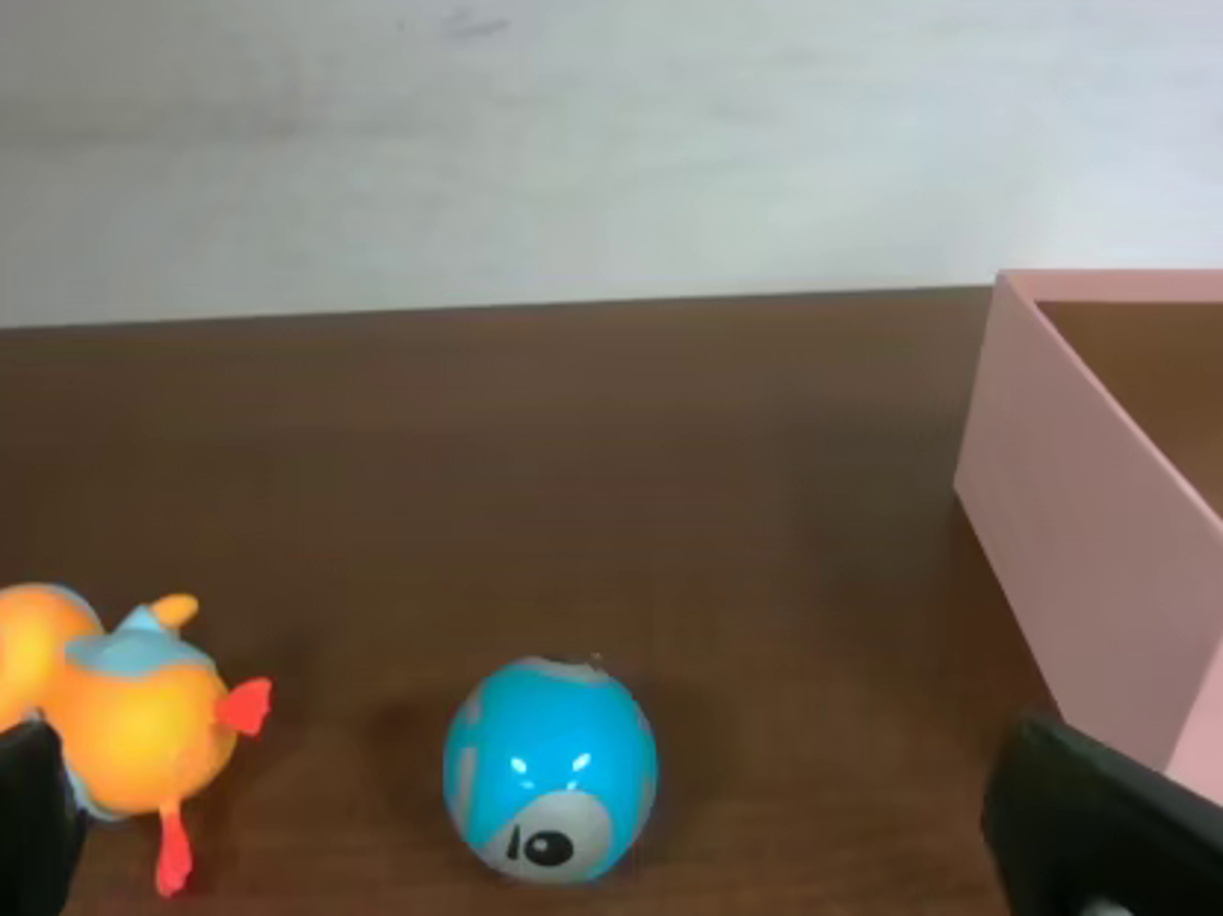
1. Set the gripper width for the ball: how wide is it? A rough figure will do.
0.06 meters
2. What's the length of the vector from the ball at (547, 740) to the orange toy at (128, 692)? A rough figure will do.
0.12 meters
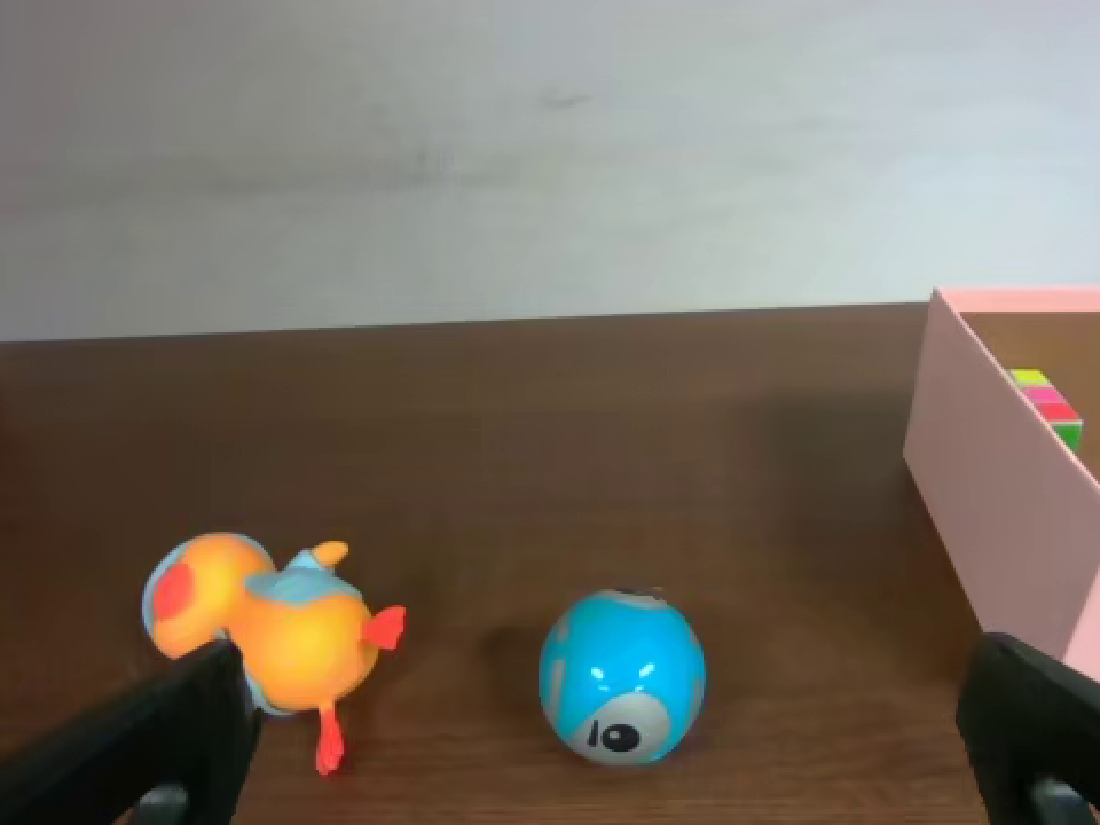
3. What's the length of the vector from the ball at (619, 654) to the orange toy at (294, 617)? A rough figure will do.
0.12 meters
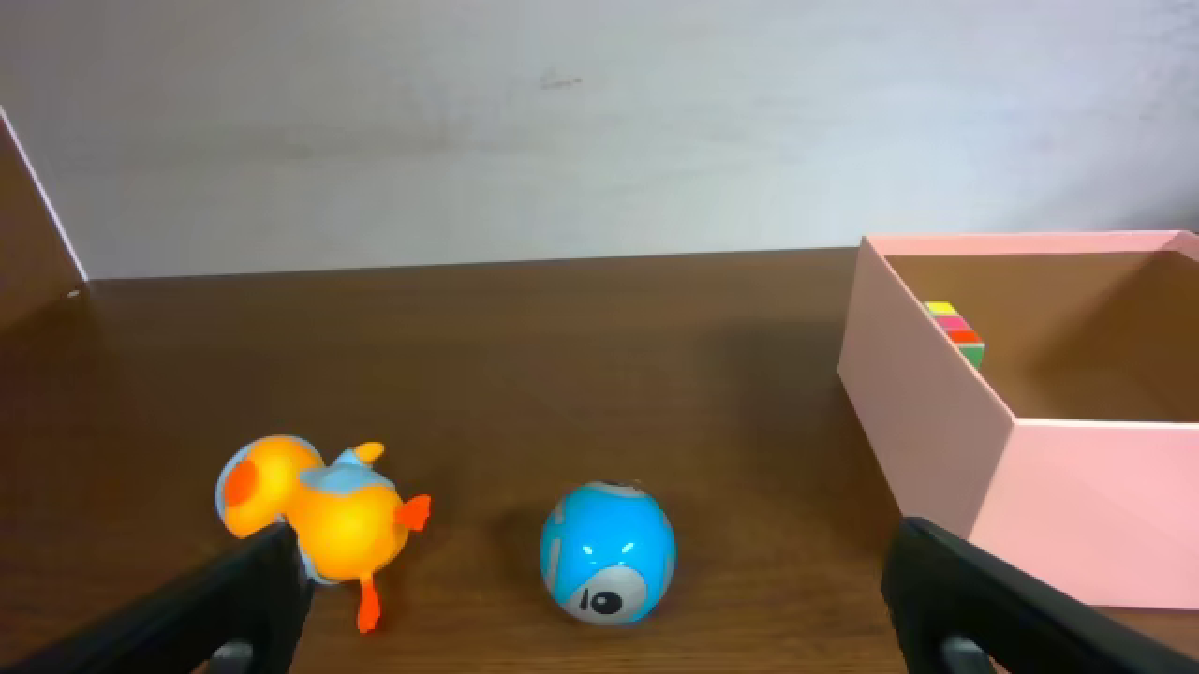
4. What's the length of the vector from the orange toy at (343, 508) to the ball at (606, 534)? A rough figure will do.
0.12 meters
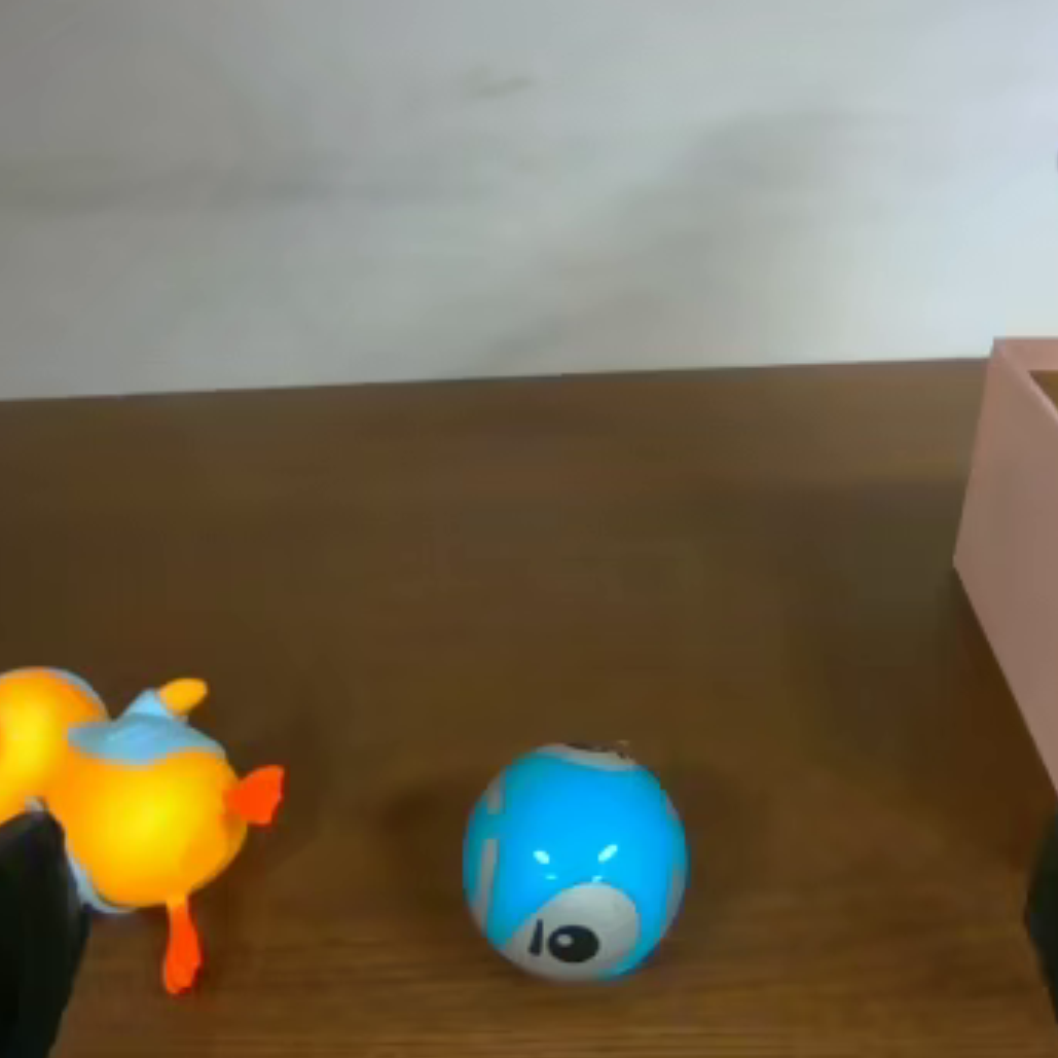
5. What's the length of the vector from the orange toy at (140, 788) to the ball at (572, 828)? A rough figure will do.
0.12 meters
